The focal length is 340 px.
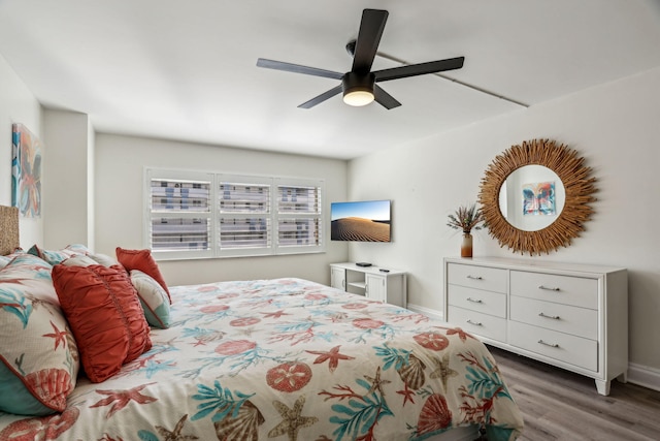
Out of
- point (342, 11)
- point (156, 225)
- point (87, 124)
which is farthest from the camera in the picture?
point (156, 225)

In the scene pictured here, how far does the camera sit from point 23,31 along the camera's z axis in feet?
6.70

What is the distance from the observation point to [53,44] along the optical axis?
2184 mm

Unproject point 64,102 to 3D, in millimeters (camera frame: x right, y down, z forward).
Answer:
(-2477, -1097, 3162)

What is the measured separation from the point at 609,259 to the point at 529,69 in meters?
1.68

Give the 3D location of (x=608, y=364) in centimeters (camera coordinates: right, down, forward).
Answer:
(201, 103, 244)

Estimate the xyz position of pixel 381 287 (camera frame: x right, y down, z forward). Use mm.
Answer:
(683, 897, 4535)

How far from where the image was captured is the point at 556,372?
9.29ft

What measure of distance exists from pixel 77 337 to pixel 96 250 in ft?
11.0

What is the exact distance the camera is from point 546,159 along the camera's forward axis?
125 inches

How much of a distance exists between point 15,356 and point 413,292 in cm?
419

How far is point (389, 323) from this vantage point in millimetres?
1970

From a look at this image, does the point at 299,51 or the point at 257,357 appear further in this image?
the point at 299,51

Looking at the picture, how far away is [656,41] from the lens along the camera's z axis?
2176 mm

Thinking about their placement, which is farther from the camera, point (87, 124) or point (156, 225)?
point (156, 225)

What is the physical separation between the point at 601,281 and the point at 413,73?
2.00m

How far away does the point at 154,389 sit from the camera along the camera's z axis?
3.94 ft

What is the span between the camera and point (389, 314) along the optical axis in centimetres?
217

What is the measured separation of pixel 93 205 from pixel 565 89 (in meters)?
5.02

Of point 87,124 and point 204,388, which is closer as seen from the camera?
point 204,388

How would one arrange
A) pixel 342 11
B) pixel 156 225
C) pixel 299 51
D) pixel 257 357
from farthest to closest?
1. pixel 156 225
2. pixel 299 51
3. pixel 342 11
4. pixel 257 357

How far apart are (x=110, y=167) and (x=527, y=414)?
4.85 metres

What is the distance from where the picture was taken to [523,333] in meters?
2.91
